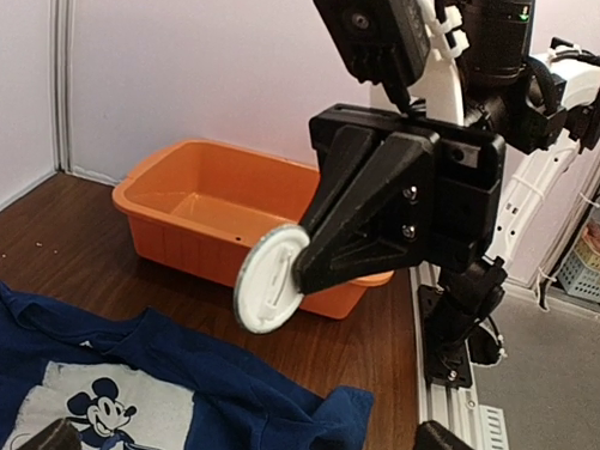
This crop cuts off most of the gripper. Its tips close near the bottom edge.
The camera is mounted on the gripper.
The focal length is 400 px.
what's the forward distance to the T-shirt at (188, 425) from the fingertips along the gripper's pointing direction
Report lengths in cm.
20
What lateral offset separates the T-shirt at (188, 425) from the gripper's fingertips (cm)?
6 to the left
